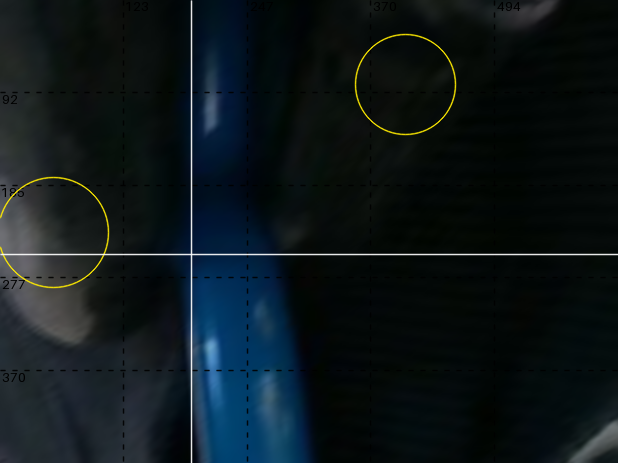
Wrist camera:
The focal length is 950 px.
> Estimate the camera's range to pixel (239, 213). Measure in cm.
7.3 centimeters
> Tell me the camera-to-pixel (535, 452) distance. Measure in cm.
7.8 centimeters
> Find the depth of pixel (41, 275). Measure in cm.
7.8 centimeters
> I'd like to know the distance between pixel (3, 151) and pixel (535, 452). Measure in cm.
4.8 centimeters
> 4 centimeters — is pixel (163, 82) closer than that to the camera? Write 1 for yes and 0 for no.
0
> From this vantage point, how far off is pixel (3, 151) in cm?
6.7 centimeters
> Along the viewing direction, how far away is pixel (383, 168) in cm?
7.2 centimeters
